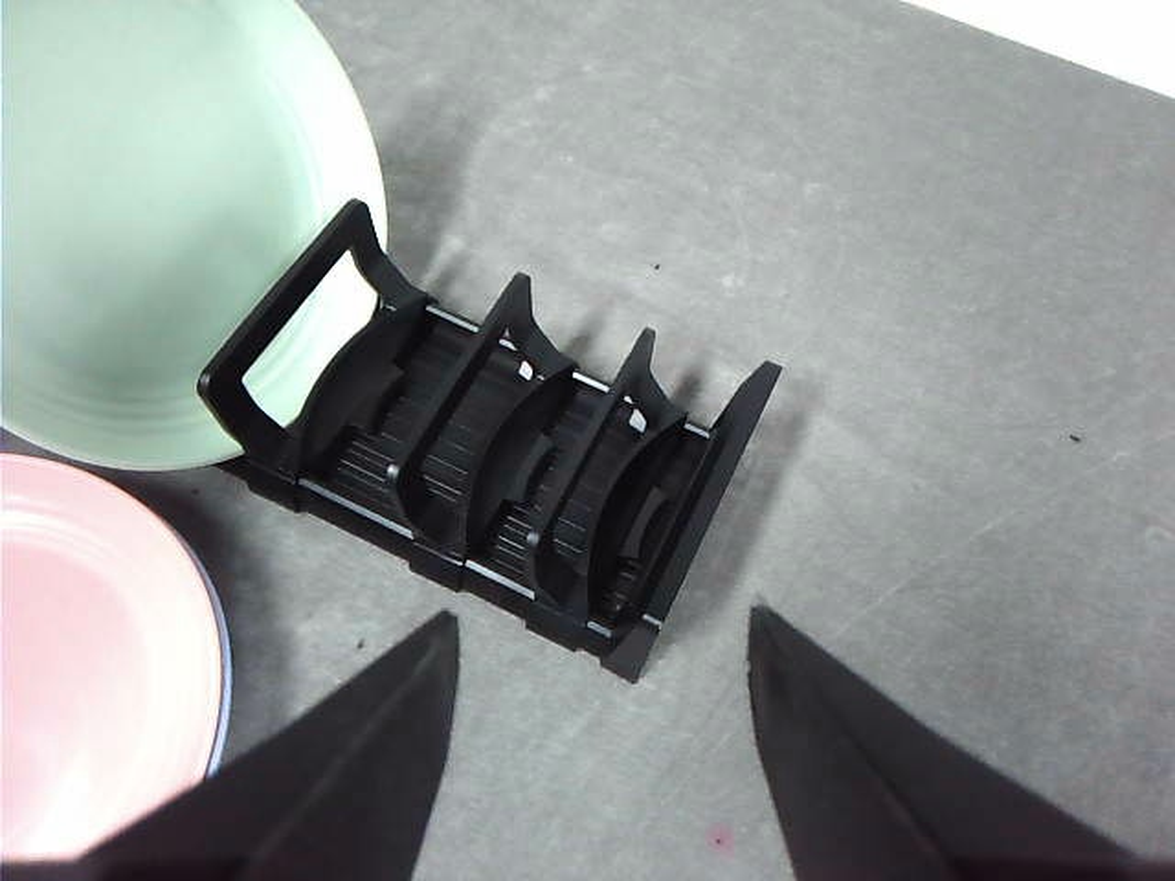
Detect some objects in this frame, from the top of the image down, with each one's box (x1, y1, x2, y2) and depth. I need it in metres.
- light green plate: [2, 0, 386, 470]; 0.323 m
- black dish rack: [198, 200, 780, 681]; 0.346 m
- pink plate: [0, 455, 228, 859]; 0.318 m

